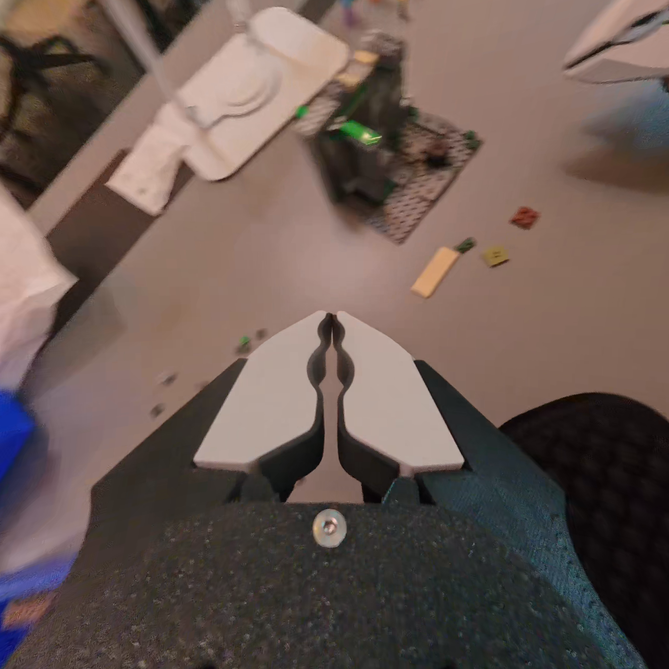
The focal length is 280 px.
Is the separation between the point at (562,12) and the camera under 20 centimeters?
no
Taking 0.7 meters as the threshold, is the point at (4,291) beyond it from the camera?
no
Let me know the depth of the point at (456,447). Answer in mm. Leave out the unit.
68
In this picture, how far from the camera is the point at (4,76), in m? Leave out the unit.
1.846
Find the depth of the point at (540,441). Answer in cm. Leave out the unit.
19.6
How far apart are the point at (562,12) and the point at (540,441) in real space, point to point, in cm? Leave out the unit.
41.0
